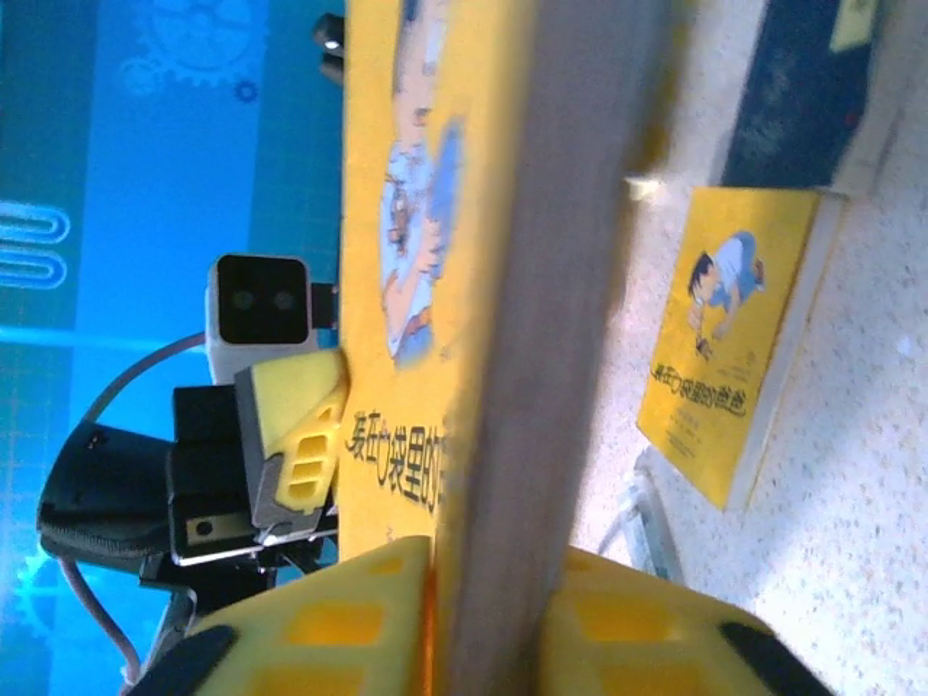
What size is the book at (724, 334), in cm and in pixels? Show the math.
Physical size ≈ 20.8 cm
Endpoints: (681, 470), (772, 190)
Apparent size = sqrt((772 - 681)^2 + (470 - 190)^2) = 294 px
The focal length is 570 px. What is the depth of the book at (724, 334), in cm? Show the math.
Depth = focal length * physical size / apparent size = 570 * 20.8 / 294 = 40.3 cm
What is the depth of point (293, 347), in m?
0.260
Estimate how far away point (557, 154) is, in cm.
6.7
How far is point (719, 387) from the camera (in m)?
0.397
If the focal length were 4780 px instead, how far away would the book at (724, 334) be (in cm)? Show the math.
Depth = focal length * physical size / apparent size = 4780 * 20.8 / 294 = 338.2 cm
